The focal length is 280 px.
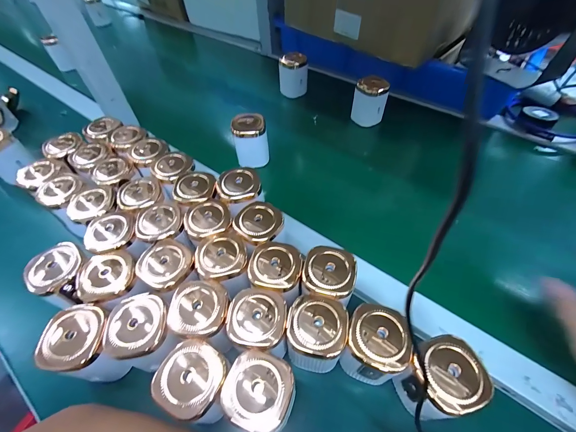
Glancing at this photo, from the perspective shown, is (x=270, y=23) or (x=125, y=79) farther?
(x=125, y=79)

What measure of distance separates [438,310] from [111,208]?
0.408 metres

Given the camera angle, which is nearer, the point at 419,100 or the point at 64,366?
the point at 64,366

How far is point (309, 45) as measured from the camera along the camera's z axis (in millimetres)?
695

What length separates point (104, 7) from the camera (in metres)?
0.975

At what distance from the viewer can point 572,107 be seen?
21.67 inches

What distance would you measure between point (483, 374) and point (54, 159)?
0.572 m

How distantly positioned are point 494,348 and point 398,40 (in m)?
0.500

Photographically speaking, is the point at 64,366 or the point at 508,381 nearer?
the point at 64,366

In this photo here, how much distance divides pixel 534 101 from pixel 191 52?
1.019 m

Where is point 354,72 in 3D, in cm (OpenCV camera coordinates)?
(16.6, -35.7, 69.0)

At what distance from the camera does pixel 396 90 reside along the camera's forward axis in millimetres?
605

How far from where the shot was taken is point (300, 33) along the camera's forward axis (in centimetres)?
68.7

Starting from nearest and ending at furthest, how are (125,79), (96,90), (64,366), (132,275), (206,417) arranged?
(64,366)
(206,417)
(132,275)
(96,90)
(125,79)

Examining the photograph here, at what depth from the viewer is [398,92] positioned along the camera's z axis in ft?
1.987

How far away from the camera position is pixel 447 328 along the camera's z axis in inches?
12.03

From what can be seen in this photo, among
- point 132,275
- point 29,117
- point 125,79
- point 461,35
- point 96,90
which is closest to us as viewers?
point 132,275

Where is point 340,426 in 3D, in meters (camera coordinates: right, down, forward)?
(0.050, 0.204, 0.268)

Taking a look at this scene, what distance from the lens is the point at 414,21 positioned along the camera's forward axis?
46.8 centimetres

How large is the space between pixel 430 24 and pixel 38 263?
0.646 meters

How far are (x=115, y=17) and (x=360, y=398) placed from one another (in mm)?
1374

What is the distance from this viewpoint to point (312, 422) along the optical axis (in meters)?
0.269

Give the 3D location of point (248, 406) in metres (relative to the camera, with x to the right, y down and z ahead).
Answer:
(-0.030, 0.148, 0.214)
